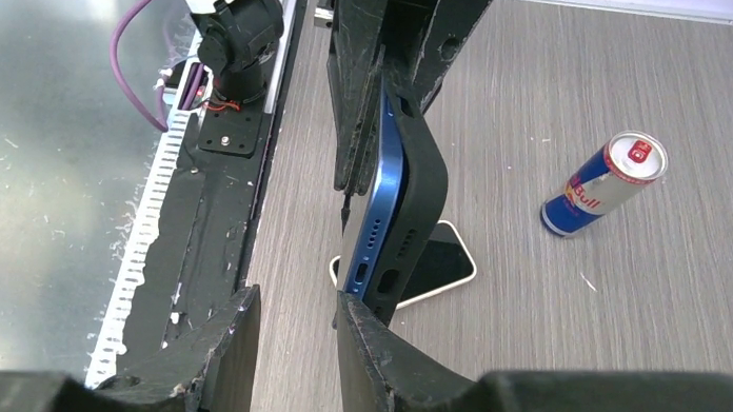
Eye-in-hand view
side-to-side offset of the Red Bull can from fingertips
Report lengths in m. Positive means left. -0.290
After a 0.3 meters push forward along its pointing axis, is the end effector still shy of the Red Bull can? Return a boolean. False
